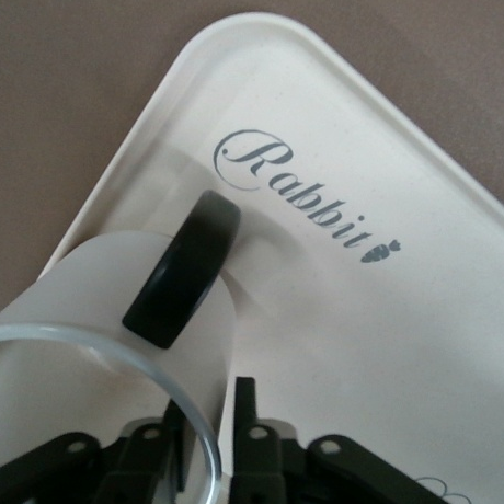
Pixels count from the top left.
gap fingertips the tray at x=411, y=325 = 9.9 cm.
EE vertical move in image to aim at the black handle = Up.
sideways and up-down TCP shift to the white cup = Left 7.2 cm / up 1.0 cm.
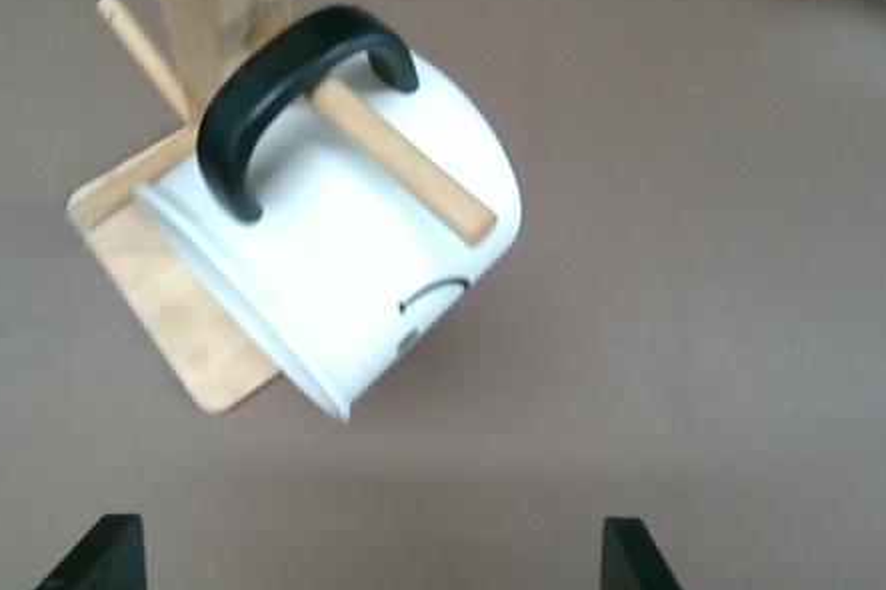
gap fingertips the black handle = 11.9 cm.
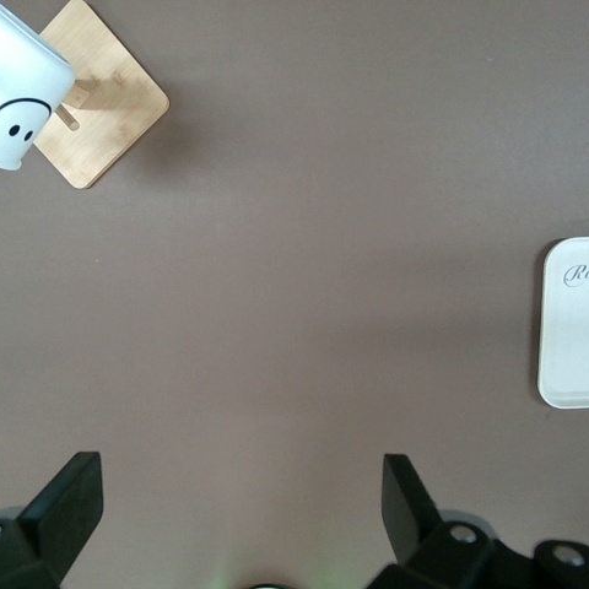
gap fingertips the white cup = 30.1 cm.
